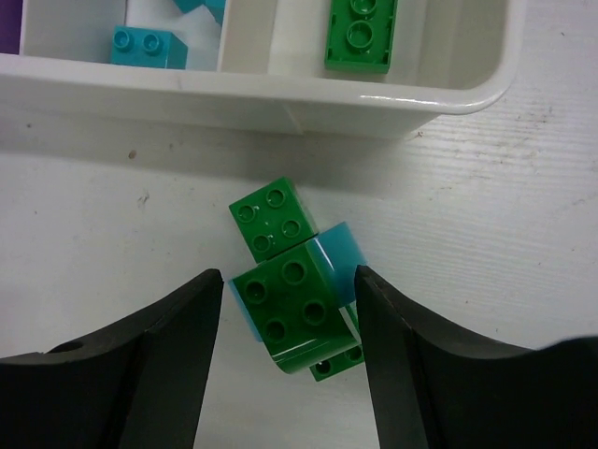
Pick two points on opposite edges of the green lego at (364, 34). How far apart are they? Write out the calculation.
Actual size ≈ 3.2 cm
Edges: (328, 31), (393, 38)
Size in the image = √((393 - 328)² + (38 - 31)²) = 65 px
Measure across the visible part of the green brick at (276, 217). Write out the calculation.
Actual size ≈ 3.0 cm
Edges: (243, 235), (301, 205)
Size in the image = √((301 - 243)² + (235 - 205)²) = 65 px
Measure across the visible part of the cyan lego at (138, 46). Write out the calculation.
Actual size ≈ 3.7 cm
Edges: (112, 44), (187, 52)
Size in the image = √((187 - 112)² + (52 - 44)²) = 75 px
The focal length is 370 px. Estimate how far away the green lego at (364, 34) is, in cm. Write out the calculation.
Distance from the camera = focal length × actual size / size in the image = 370 × 3.2 / 65 = 18.2 cm
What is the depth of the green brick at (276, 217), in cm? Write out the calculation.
Distance from the camera = focal length × actual size / size in the image = 370 × 3.0 / 65 = 17.1 cm
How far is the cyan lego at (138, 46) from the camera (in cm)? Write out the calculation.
Distance from the camera = focal length × actual size / size in the image = 370 × 3.7 / 75 = 18.3 cm
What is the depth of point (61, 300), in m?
0.225
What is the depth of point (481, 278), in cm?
19.2
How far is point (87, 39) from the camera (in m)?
0.176
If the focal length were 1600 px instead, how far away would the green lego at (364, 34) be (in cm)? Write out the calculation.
Distance from the camera = focal length × actual size / size in the image = 1600 × 3.2 / 65 = 78.8 cm
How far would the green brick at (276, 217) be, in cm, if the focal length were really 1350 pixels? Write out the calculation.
Distance from the camera = focal length × actual size / size in the image = 1350 × 3.0 / 65 = 62.3 cm
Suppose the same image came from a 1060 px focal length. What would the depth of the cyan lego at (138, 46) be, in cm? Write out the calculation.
Distance from the camera = focal length × actual size / size in the image = 1060 × 3.7 / 75 = 52.3 cm
